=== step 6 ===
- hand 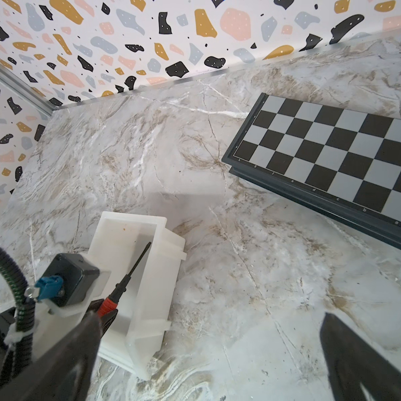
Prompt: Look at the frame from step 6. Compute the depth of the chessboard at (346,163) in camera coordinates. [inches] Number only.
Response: 10

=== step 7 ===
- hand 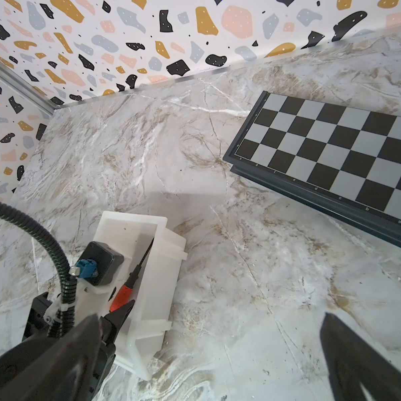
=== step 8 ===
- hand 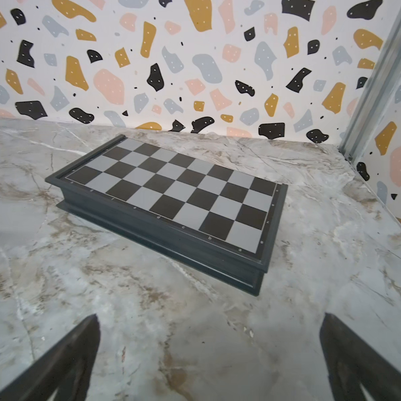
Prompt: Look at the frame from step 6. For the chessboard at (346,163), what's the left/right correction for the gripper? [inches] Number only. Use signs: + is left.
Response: -6

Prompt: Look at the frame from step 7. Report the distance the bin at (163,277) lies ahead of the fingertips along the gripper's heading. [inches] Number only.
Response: 6

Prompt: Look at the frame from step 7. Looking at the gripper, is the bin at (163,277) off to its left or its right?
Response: left

